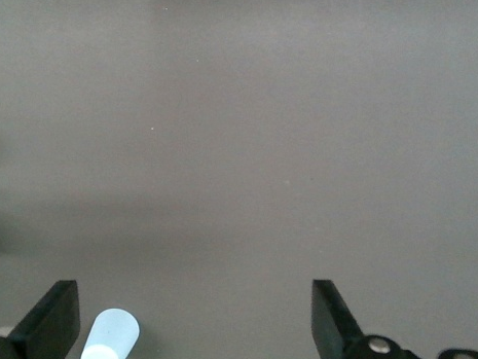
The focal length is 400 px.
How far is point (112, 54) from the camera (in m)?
0.575
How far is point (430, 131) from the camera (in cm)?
57.6
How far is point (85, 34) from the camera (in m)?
0.572
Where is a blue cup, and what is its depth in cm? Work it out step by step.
Location: (109, 345)
Opposite edges: (88, 334), (129, 354)
Span in the image = sqrt((129 - 88)^2 + (354 - 334)^2) = 46 px
Physical span ≈ 6.8 cm
Distance from the camera = focal length * physical span / span in the image = 400 * 6.8 / 46 = 59.1 cm
